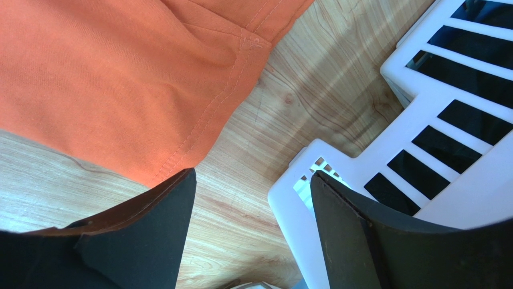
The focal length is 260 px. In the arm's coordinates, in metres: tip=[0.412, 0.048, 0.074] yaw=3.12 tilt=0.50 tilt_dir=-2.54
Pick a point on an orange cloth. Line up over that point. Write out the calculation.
Orange cloth: pixel (130, 73)
Where the gripper would land: (224, 131)
Error right in the image: about -0.050 m
Error up in the image: about 0.051 m
Image right, in the arm's axes = (cos(yaw), sin(yaw)) = (cos(3.12), sin(3.12)) = (-1.000, 0.022)
Image up, in the arm's axes = (-sin(yaw), cos(yaw)) = (-0.022, -1.000)
Move = error right * image right + error up * image up = -0.050 * (-1.000, 0.022) + 0.051 * (-0.022, -1.000) = (0.049, -0.052) m
New position = tip + move = (0.412, 0.048) + (0.049, -0.052) = (0.461, -0.004) m
Length of the move = sqrt(0.049^2 + (-0.052)^2) = 0.071 m
Lined up already (within 0.02 m)? 0.071 >= 0.02, so no
